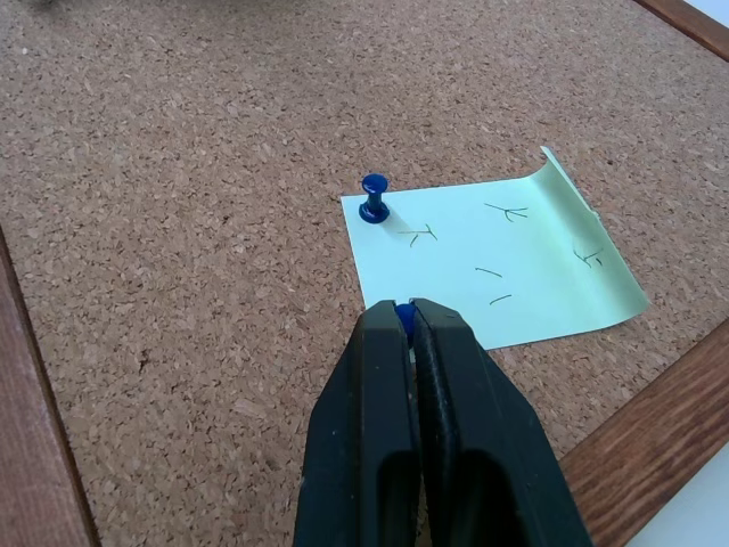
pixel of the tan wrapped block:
tan wrapped block not visible
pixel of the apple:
apple not found
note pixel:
column 501, row 263
